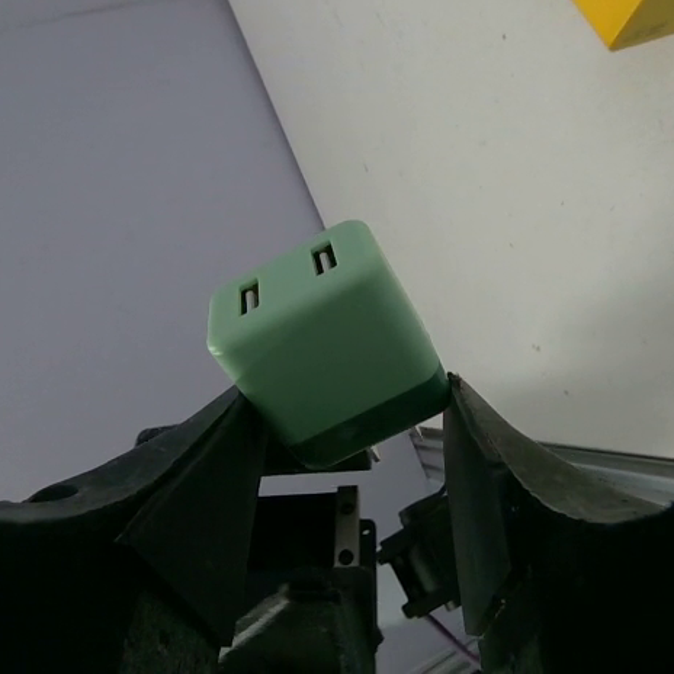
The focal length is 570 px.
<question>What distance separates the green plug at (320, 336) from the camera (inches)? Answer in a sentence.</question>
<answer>The photo places the green plug at (320, 336) at a depth of 4.5 inches.</answer>
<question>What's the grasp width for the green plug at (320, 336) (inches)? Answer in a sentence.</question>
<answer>The breadth of the green plug at (320, 336) is about 1.5 inches.</answer>
